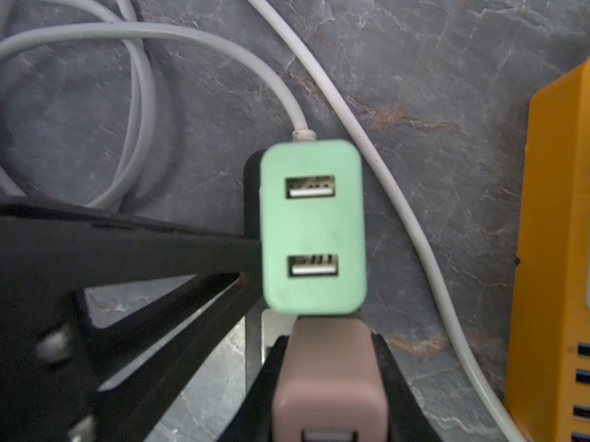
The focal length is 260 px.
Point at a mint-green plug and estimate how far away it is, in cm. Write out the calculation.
Location: (312, 226)
Opposite edges: (259, 230), (364, 225)
Apparent span = sqrt((364 - 259)^2 + (230 - 225)^2) = 105 px
True span: about 2.6 cm
Depth = focal length * true span / apparent span = 260 * 2.6 / 105 = 6.4 cm
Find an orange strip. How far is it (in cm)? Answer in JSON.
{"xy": [553, 220], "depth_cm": 11.2}
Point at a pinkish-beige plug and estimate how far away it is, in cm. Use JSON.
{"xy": [329, 392], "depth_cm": 5.7}
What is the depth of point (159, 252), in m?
0.070
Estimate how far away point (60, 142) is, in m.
0.154
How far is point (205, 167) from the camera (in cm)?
14.7
